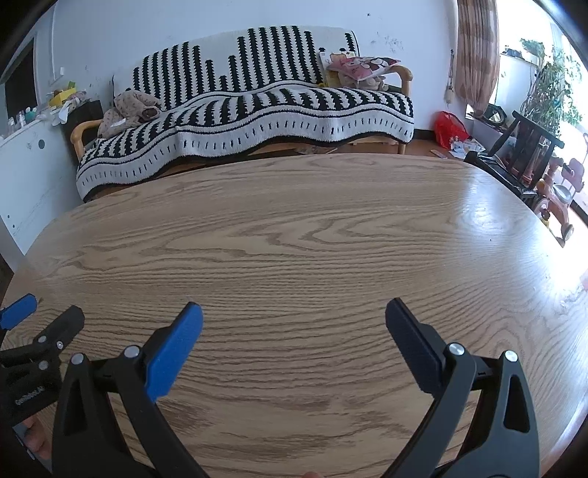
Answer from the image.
(1) In this picture, how far from the camera is the red bag near 449,128?
Solution: about 1528 mm
(2) Which lies at a shorter distance from the camera: the spot at pixel 241,50 or the bare table near 312,235?
Solution: the bare table near 312,235
(3) Is the camera more than 500 mm away from the spot at pixel 309,171? Reply YES or NO.
Solution: NO
(4) the depth at the spot at pixel 246,199?
Solution: about 293 mm
